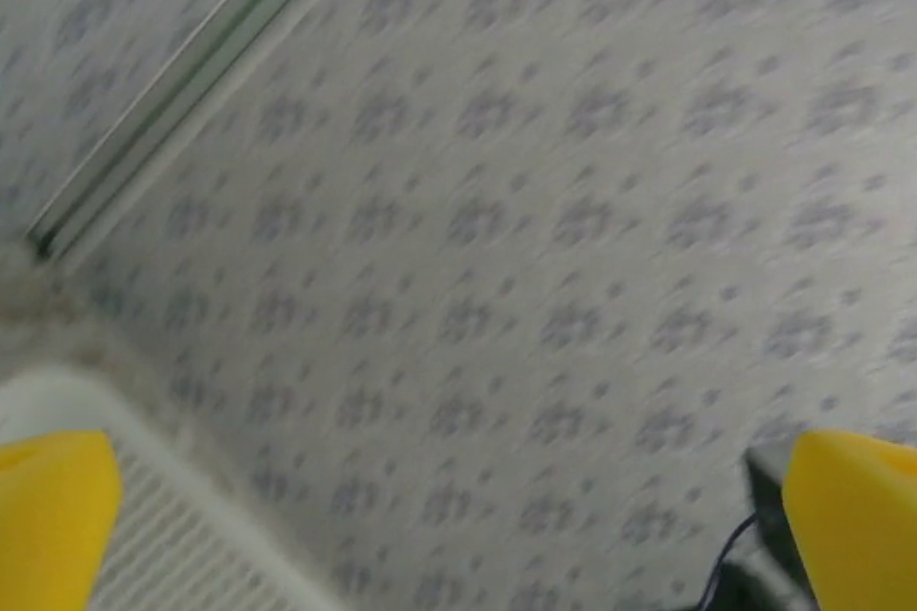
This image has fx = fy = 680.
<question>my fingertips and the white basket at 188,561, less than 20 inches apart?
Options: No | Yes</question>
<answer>Yes</answer>
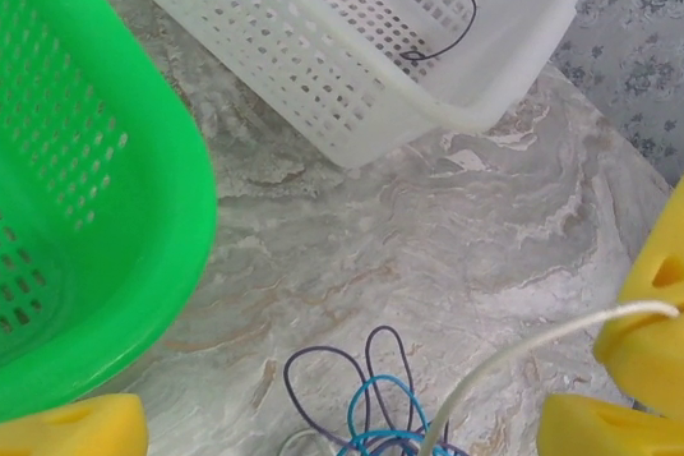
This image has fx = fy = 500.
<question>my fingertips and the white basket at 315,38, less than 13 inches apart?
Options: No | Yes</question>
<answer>Yes</answer>
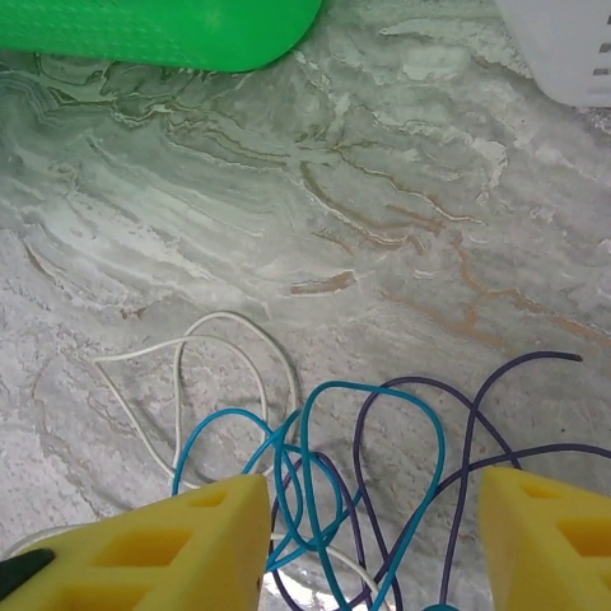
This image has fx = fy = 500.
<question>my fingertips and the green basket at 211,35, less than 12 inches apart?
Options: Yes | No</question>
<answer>Yes</answer>
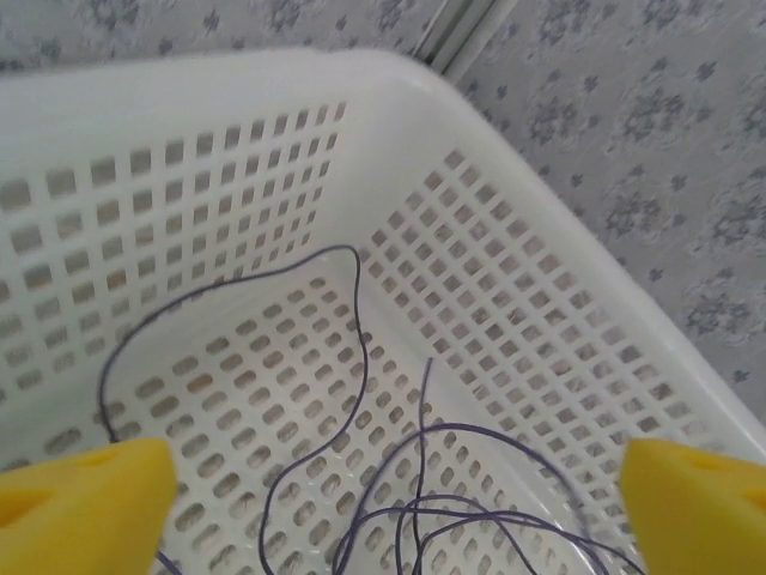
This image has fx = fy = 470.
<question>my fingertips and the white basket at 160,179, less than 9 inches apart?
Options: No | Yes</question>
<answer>Yes</answer>
